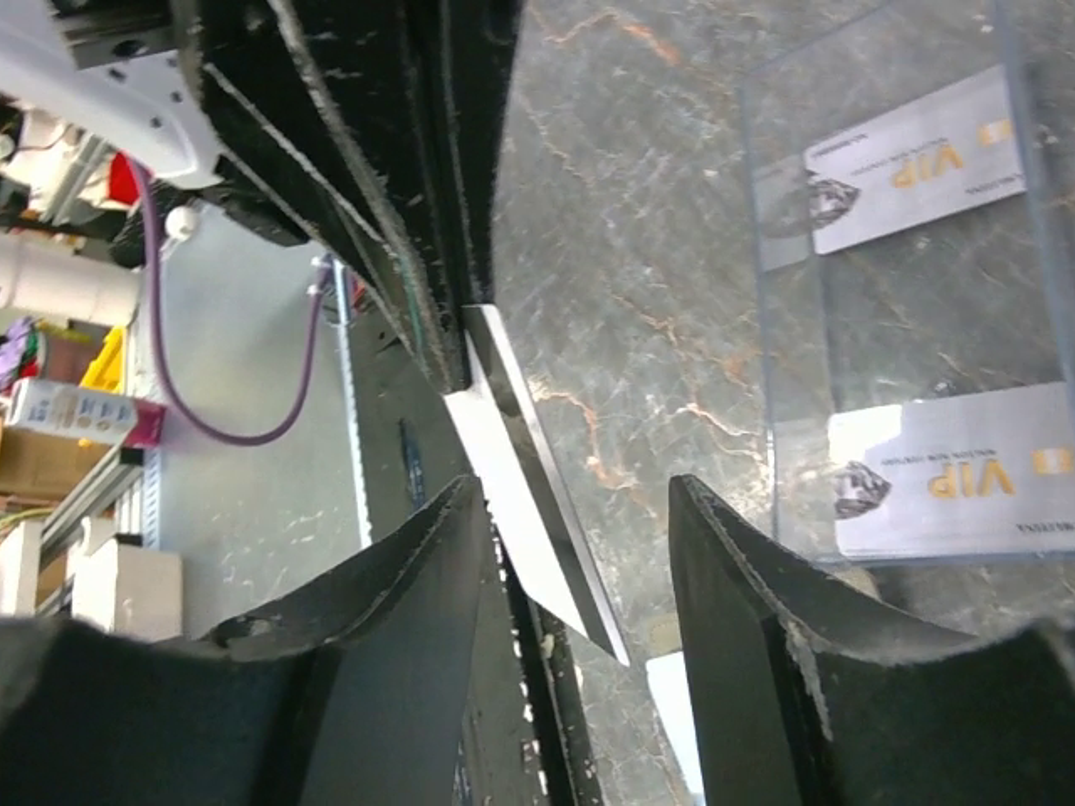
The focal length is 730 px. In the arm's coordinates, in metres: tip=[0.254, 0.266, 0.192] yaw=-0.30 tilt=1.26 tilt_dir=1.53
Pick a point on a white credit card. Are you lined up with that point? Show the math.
White credit card: at (924, 163)
Spot straight below the gripper: (866, 549)
Offset right in the picture ~ 0.043 m
Offset up in the picture ~ 0.156 m
Picture right, in the arm's axes = (cos(yaw), sin(yaw)) = (cos(-0.30), sin(-0.30)) = (0.955, -0.296)
Picture up, in the arm's axes = (-sin(yaw), cos(yaw)) = (0.296, 0.955)
Move = offset right * picture right + offset up * picture up = 0.043 * (0.955, -0.296) + 0.156 * (0.296, 0.955) = (0.087, 0.136) m
New position = tip + move = (0.254, 0.266) + (0.087, 0.136) = (0.341, 0.402) m
Length of the move = sqrt(0.087**2 + 0.136**2) = 0.161 m
Lined up (within 0.02 m)? 0.161 >= 0.02, so no
